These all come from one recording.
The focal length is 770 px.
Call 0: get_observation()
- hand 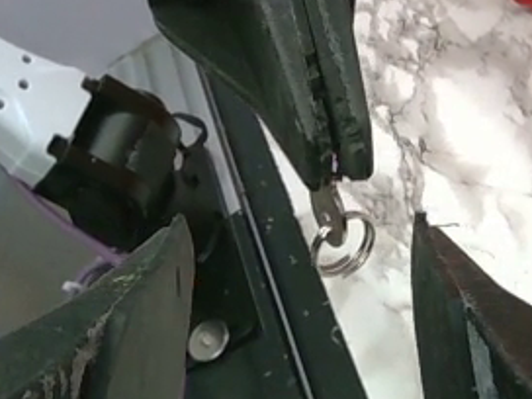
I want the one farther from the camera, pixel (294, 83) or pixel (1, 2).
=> pixel (1, 2)
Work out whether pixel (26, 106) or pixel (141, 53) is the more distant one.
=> pixel (141, 53)
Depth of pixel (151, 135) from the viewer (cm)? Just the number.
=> 48.4
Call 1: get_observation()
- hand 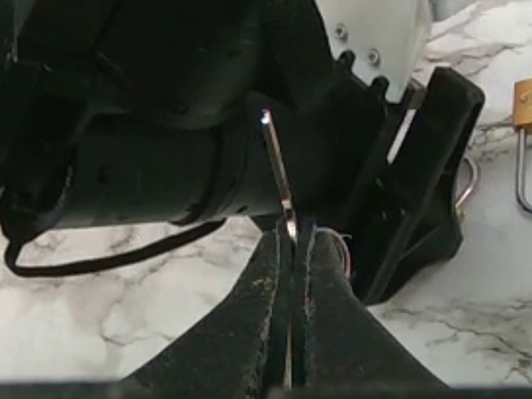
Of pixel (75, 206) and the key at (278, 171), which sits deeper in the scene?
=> key at (278, 171)
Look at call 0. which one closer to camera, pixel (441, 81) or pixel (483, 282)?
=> pixel (483, 282)
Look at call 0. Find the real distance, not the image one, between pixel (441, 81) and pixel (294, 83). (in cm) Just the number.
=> 43.4
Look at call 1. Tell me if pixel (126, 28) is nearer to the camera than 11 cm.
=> No
